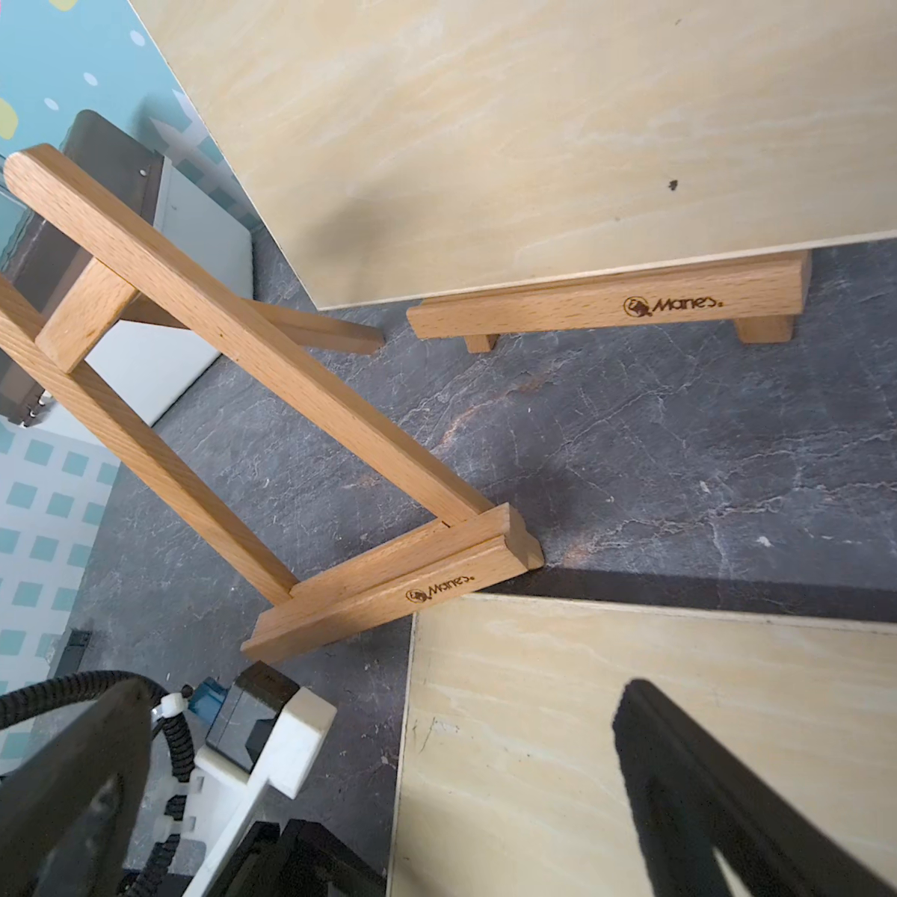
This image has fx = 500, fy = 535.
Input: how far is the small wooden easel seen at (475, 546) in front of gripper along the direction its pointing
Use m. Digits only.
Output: 0.125
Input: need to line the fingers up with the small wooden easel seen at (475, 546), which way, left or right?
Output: right
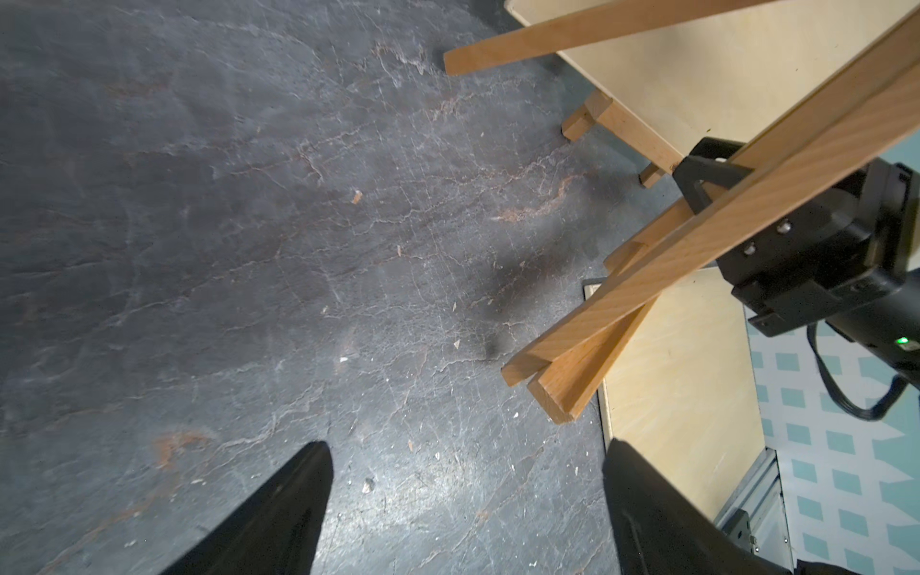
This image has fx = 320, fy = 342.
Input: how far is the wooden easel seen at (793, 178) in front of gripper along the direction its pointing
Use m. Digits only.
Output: 0.037
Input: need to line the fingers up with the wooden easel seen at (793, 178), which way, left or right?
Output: right
